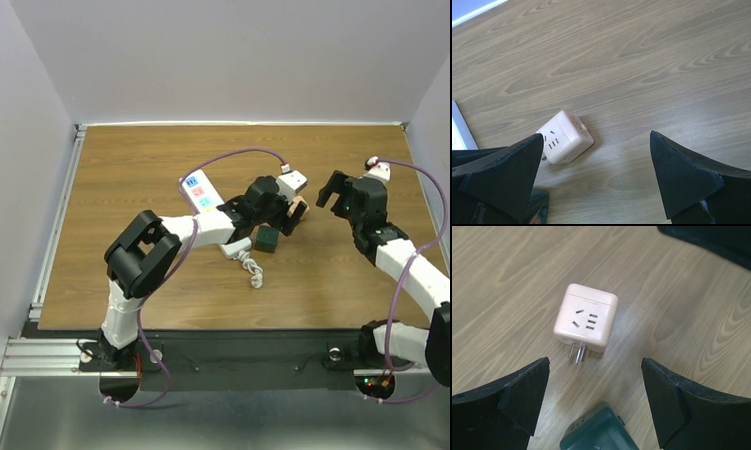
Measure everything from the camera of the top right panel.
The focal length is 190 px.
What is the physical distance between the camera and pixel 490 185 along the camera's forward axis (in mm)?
82

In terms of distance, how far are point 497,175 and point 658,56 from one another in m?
0.278

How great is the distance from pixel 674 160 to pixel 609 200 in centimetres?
20.1

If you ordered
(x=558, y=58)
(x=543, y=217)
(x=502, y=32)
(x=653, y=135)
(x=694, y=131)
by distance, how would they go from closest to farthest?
(x=653, y=135) → (x=694, y=131) → (x=543, y=217) → (x=558, y=58) → (x=502, y=32)

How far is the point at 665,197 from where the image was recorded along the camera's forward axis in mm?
114

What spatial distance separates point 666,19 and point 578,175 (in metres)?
0.294

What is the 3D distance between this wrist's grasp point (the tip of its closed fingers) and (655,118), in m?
0.151

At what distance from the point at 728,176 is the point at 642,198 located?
220 mm

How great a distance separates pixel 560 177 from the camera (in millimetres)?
300

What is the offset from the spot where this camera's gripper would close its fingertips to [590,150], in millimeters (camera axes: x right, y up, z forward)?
(-14, -40, 145)

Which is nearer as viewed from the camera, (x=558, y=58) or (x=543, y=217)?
(x=543, y=217)

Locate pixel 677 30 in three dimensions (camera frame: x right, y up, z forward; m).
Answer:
(0.120, 0.133, 0.294)

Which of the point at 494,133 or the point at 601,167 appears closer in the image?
the point at 601,167

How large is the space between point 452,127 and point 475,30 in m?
0.252

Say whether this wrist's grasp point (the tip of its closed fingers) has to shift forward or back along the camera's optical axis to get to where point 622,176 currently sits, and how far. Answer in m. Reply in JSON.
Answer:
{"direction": "forward", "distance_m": 0.122}

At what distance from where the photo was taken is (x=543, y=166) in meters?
0.313

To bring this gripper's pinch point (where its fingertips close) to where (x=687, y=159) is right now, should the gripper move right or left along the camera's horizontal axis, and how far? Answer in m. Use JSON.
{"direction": "right", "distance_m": 0.046}

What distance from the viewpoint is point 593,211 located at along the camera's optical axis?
0.272 m

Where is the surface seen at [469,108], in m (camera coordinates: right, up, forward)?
(-0.289, 0.009, 0.397)

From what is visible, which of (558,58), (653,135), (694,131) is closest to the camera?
(653,135)

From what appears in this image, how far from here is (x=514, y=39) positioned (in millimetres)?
402

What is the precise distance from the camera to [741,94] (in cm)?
24.7

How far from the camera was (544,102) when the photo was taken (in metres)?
0.341

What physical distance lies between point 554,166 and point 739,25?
358 millimetres

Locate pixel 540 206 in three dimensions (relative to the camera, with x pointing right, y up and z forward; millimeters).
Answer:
(-92, -140, 273)

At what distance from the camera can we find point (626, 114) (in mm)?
289

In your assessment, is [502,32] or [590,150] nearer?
[590,150]
